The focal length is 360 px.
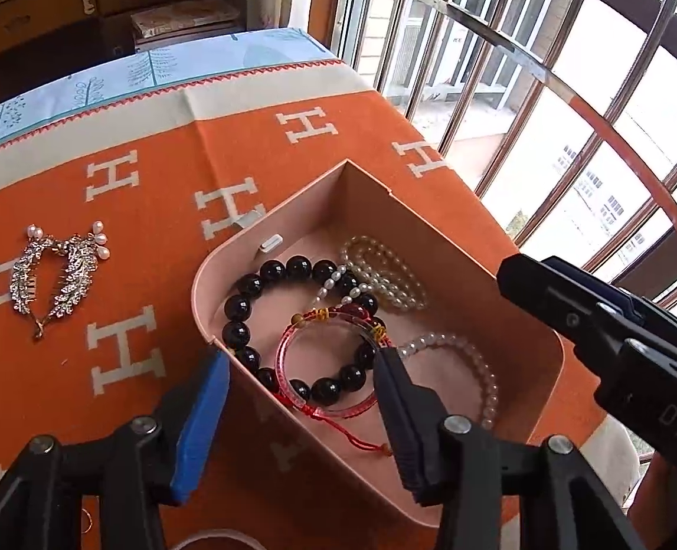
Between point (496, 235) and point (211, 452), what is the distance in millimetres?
255

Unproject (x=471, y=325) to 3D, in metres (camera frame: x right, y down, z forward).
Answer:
(0.083, 0.032, 0.214)

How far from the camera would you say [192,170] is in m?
0.249

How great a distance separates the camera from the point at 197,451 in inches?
2.85

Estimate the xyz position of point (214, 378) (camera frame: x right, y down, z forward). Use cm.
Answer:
(-3.3, 2.9, 9.3)

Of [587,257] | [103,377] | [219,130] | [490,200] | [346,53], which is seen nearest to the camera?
[103,377]

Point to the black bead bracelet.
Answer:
[251, 311]

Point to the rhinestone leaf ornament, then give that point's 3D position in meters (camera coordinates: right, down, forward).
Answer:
(58, 274), at (-0.181, 0.002, 0.186)

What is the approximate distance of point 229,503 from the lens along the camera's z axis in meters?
0.147

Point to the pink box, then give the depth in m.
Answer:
(536, 352), 0.193 m

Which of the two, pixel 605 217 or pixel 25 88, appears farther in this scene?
pixel 25 88

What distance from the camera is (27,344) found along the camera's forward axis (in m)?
0.158

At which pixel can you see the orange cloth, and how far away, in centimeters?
[17, 375], 14.7 centimeters

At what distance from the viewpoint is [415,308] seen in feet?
0.724

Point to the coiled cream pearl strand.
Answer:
(382, 269)

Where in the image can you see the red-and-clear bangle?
[311,352]

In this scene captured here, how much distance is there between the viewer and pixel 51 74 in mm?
715

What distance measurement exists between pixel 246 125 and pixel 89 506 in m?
0.303

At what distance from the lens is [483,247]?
265mm

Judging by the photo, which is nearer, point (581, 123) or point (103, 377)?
point (103, 377)

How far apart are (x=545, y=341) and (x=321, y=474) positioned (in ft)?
0.475

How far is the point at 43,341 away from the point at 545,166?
2.083ft

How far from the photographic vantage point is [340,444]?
174mm
